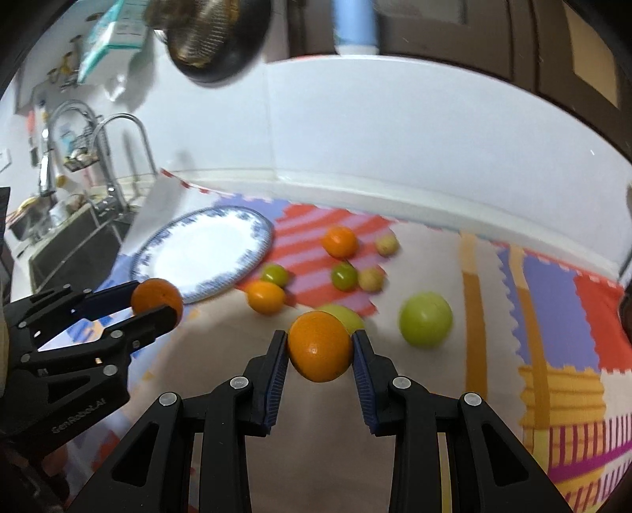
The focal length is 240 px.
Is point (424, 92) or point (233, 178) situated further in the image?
point (233, 178)

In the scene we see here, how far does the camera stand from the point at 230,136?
1.209ft

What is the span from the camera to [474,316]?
0.22m

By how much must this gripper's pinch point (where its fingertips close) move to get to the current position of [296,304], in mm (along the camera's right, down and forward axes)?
(-25, -2, 119)

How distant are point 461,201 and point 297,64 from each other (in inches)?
12.14

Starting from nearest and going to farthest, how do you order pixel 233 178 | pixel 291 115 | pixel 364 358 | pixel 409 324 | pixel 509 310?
pixel 364 358 < pixel 409 324 < pixel 509 310 < pixel 291 115 < pixel 233 178

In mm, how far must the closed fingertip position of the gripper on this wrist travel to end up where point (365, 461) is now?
105

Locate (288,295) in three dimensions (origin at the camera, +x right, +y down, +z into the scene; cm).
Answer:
(-3.3, 2.6, 25.8)

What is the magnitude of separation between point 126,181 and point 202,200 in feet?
1.45

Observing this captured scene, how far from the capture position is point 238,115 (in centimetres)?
33.6

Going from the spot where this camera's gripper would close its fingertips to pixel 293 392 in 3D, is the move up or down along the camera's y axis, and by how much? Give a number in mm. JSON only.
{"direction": "down", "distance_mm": 62}

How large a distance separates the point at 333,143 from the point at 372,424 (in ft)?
1.15

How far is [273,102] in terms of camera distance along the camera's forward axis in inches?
11.96

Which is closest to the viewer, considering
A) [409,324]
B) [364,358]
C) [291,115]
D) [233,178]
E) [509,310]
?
[364,358]

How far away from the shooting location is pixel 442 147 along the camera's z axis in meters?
0.27

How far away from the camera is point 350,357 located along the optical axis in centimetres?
10.7

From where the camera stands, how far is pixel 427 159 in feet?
0.94

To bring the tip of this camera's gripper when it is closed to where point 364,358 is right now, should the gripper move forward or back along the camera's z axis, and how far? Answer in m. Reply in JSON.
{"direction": "back", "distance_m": 0.038}

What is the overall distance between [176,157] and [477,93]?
0.58m

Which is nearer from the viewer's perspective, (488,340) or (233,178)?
(488,340)

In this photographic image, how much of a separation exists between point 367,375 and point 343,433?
0.11 meters

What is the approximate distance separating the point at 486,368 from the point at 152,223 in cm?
55.9

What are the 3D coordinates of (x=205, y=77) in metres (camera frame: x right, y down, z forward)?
(-0.192, -0.327, 0.277)

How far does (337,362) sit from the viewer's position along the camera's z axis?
0.334 ft

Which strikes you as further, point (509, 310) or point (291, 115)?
point (291, 115)

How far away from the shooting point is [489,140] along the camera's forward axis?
22.8 cm

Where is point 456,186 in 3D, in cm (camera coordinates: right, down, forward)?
(19.5, -12.2, 29.1)
